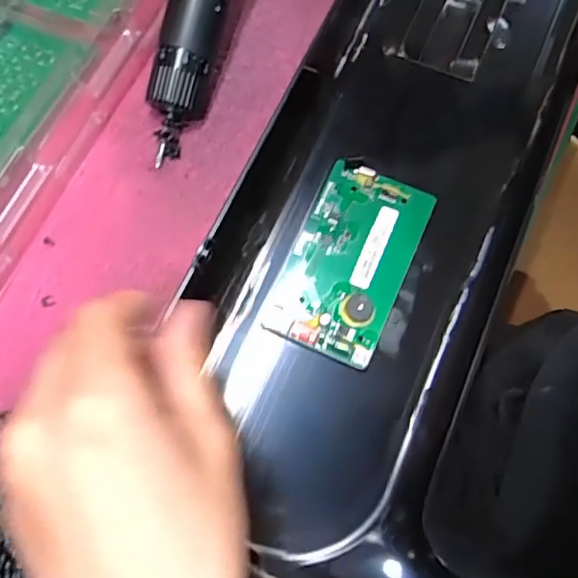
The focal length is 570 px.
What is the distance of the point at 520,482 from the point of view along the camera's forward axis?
1.401ft

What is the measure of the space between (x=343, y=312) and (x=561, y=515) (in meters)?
0.242

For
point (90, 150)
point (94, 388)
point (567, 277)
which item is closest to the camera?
point (94, 388)

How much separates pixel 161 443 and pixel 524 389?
384mm

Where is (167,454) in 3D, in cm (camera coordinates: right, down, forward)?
(-3.6, 5.0, 17.0)

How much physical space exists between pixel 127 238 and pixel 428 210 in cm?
16.8

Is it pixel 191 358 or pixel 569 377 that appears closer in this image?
pixel 191 358

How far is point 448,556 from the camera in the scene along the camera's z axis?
39.3 cm

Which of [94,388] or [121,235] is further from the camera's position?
[121,235]

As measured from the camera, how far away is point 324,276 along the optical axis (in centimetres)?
30.5

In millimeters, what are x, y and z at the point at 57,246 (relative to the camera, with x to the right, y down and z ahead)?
(-128, -23, 319)

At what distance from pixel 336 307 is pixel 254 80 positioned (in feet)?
0.516

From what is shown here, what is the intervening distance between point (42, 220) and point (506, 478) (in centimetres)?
37.2

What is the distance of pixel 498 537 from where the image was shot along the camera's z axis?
1.315 feet

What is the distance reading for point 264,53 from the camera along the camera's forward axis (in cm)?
36.7

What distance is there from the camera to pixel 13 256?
12.51 inches

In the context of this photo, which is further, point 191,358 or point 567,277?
point 567,277

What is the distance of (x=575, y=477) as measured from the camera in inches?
16.33

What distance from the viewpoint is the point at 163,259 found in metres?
0.318

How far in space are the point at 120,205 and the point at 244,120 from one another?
0.293 ft

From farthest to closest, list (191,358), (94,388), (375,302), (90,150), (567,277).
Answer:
(567,277)
(90,150)
(375,302)
(191,358)
(94,388)

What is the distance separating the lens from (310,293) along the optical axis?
302 mm

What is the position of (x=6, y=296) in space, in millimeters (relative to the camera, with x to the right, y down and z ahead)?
(-153, 4, 311)
